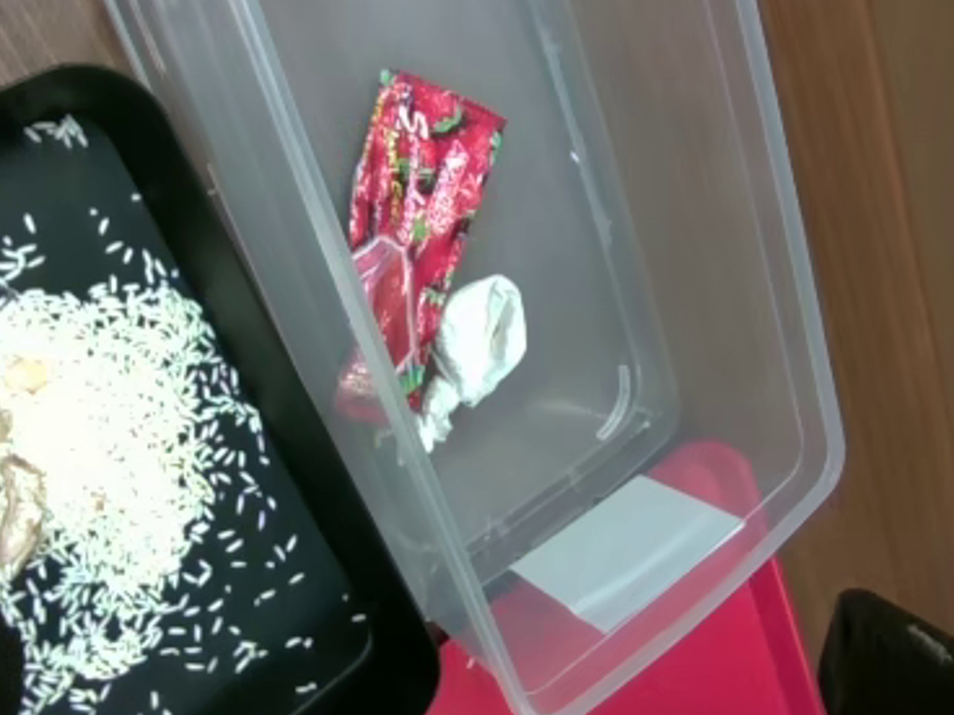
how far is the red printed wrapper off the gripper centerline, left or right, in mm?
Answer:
5 right
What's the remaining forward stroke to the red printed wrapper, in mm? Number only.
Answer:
264
